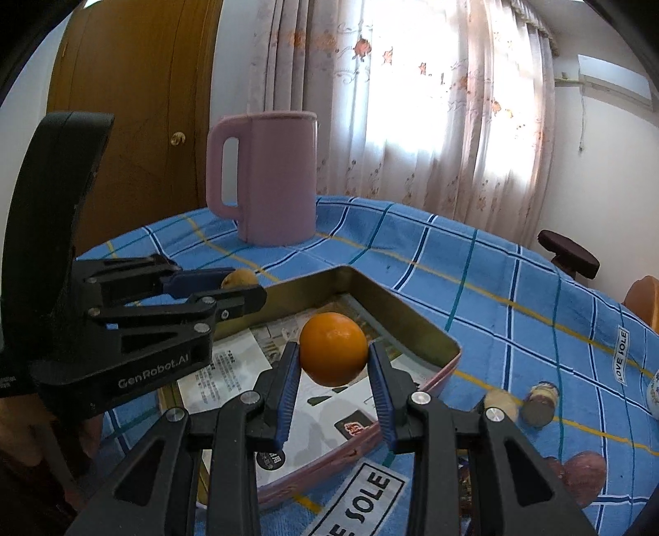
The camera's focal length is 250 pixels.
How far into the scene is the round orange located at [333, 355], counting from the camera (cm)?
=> 10.7 centimetres
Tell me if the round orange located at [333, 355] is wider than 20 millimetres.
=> yes
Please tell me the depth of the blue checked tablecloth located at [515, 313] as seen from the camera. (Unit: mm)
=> 270 millimetres
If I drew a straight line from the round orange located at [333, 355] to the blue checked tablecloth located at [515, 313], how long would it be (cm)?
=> 29.3 centimetres
